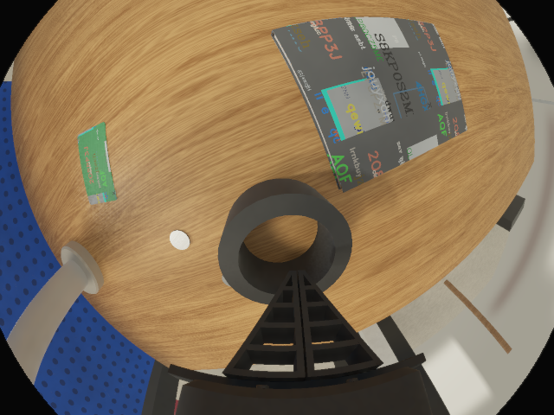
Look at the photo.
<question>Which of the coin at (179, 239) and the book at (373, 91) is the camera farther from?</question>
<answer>The coin, I'd say.</answer>
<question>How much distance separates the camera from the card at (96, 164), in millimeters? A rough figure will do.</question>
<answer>Somewhere near 132mm.</answer>
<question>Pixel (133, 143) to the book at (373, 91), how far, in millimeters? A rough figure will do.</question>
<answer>About 228mm, straight-line.</answer>
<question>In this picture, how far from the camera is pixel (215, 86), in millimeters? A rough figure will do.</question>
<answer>Pixel (215, 86) sits about 129mm away.</answer>
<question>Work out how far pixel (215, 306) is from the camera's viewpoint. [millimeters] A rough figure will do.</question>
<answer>About 213mm from the camera.</answer>
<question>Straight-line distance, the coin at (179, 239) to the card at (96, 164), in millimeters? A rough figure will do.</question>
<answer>Around 131mm.</answer>
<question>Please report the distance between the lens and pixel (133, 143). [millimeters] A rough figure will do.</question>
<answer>It's 135mm away.</answer>
